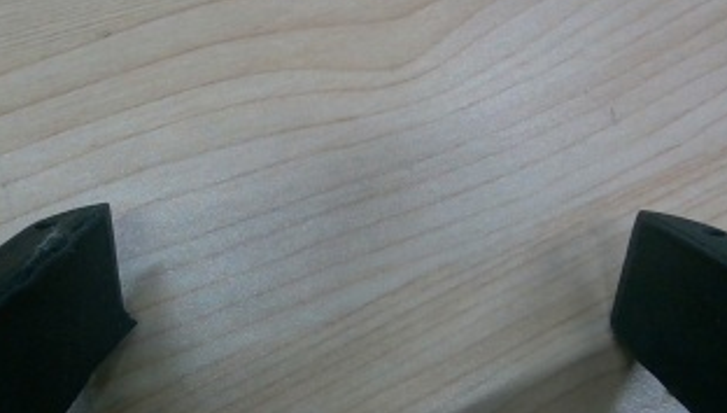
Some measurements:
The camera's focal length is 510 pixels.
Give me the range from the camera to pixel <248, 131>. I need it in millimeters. About 111 mm
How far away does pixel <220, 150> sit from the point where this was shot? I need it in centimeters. About 10.9 cm
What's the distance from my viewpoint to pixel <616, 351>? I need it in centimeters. About 9.8 cm
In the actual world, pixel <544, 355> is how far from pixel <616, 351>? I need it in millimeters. About 14 mm
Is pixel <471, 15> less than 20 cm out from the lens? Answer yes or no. Yes
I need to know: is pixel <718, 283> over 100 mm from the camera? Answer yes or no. No
